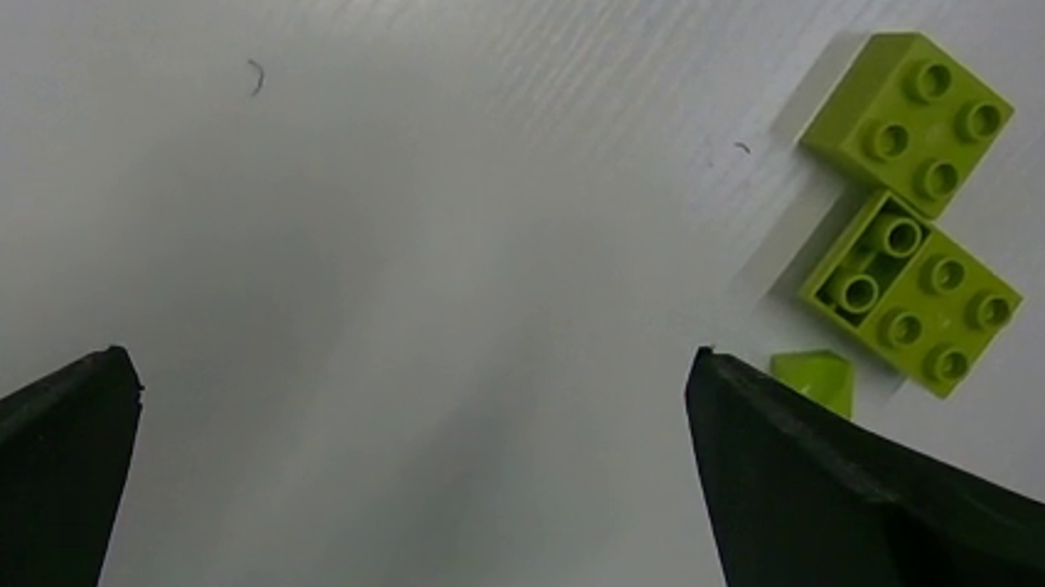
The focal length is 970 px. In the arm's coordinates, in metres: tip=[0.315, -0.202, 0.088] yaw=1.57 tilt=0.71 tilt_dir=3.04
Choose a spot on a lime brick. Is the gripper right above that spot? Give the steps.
Lime brick: at (910, 121)
Going straight down, the gripper lands at: (392, 279)
Gap right in the picture: about 0.118 m
Gap up in the picture: about 0.036 m
Picture right, in the arm's axes = (cos(yaw), sin(yaw)) = (cos(1.57), sin(1.57)) = (0.001, 1.000)
Picture up, in the arm's axes = (-sin(yaw), cos(yaw)) = (-1.000, 0.001)
Move = gap right * picture right + gap up * picture up = 0.118 * (0.001, 1.000) + 0.036 * (-1.000, 0.001) = (-0.036, 0.118) m
Goal = tip + move = (0.315, -0.202) + (-0.036, 0.118) = (0.279, -0.084) m
Length of the move = sqrt((-0.036)^2 + 0.118^2) = 0.123 m
Lined up (within 0.02 m)? 0.123 >= 0.02, so no
